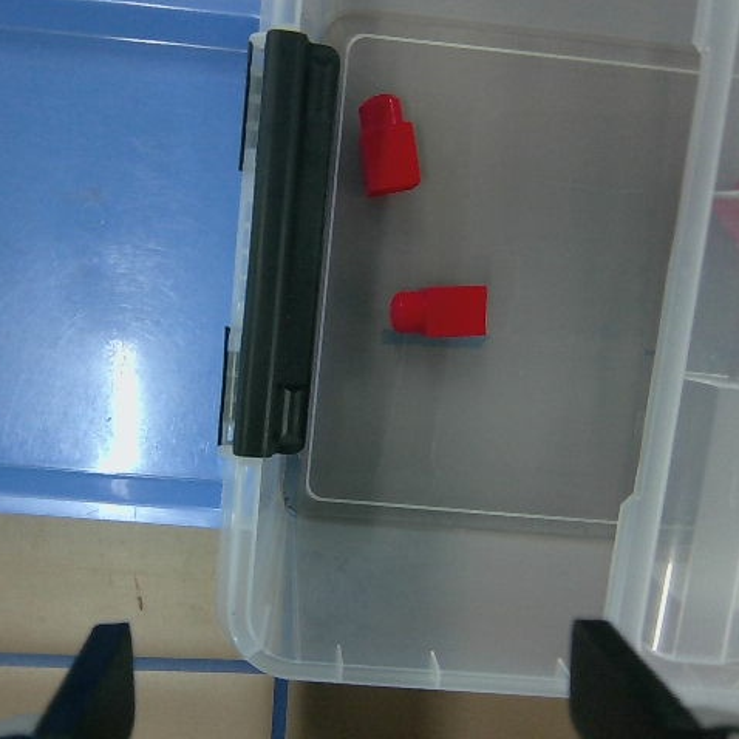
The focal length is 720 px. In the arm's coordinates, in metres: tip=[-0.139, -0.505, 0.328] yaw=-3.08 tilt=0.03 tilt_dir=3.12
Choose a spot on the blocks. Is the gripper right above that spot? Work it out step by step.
Blocks: at (441, 313)
Spot straight below the gripper: (307, 404)
Offset right in the picture ~ 0.082 m
Offset up in the picture ~ 0.061 m
Picture right, in the arm's axes = (cos(yaw), sin(yaw)) = (cos(-3.08), sin(-3.08)) = (-0.998, -0.062)
Picture up, in the arm's axes = (-sin(yaw), cos(yaw)) = (0.062, -0.998)
Move = offset right * picture right + offset up * picture up = 0.082 * (-0.998, -0.062) + 0.061 * (0.062, -0.998) = (-0.078, -0.066) m
New position = tip + move = (-0.139, -0.505) + (-0.078, -0.066) = (-0.217, -0.571) m
Distance to move = sqrt((-0.078)**2 + (-0.066)**2) = 0.102 m
Lined up (within 0.02 m)? 0.102 >= 0.02, so no
